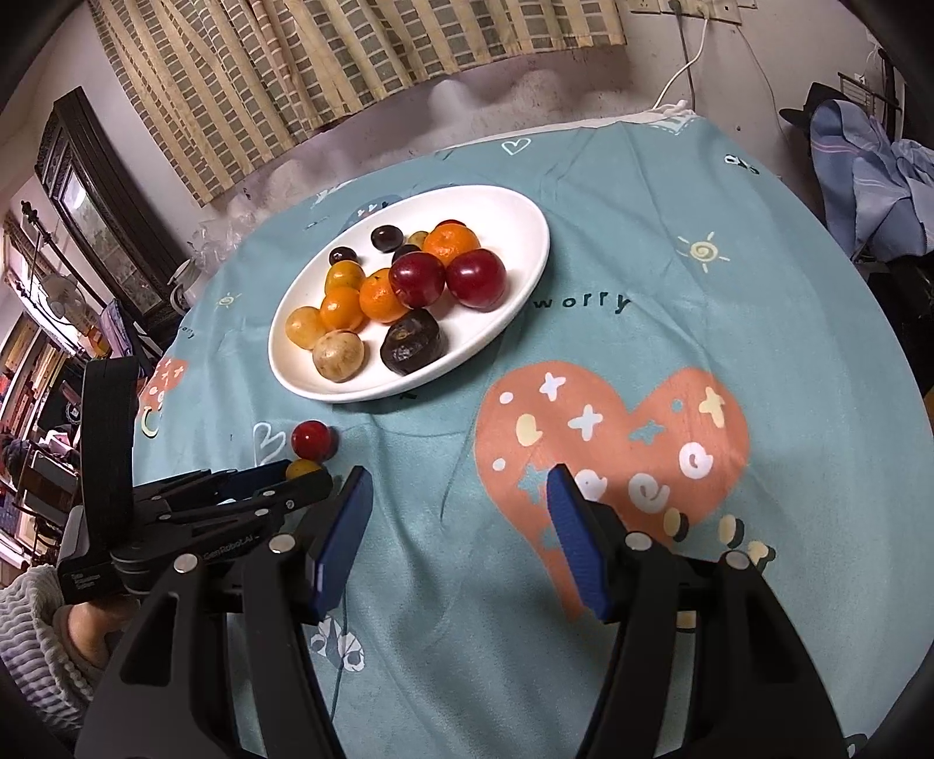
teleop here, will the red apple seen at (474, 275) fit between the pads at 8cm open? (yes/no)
Yes
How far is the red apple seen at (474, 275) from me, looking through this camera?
About 22.7cm
